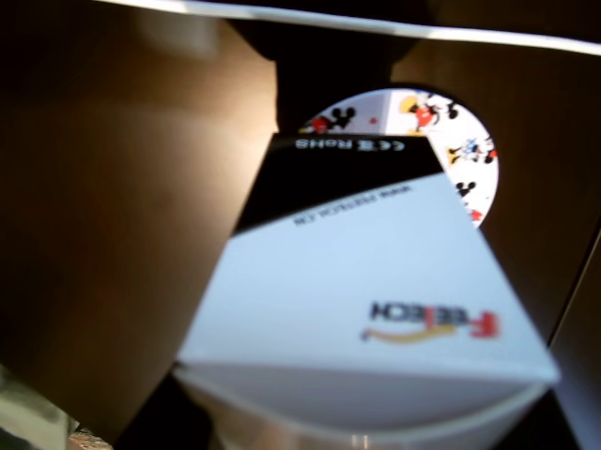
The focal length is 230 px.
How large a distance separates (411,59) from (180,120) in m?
0.13

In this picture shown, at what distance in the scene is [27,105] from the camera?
12.3 centimetres

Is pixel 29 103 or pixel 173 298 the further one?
pixel 173 298

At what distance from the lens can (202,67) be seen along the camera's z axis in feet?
0.39

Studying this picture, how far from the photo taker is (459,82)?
12.2cm

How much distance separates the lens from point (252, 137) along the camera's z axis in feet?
0.44

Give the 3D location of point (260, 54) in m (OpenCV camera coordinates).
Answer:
(-0.017, -0.087, 0.117)

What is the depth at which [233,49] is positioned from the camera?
0.12m

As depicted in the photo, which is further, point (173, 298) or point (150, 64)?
point (173, 298)

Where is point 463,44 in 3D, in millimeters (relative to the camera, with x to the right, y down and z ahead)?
(86, -92, 115)

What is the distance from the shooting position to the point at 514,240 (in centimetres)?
16.1

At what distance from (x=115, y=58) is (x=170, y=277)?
0.14 m

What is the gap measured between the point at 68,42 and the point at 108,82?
2.5 cm

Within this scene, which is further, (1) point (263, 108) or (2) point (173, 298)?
(2) point (173, 298)

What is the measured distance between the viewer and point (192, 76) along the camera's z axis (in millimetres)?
121

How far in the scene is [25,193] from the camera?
143 mm

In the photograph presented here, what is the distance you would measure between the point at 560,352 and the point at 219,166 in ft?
1.12
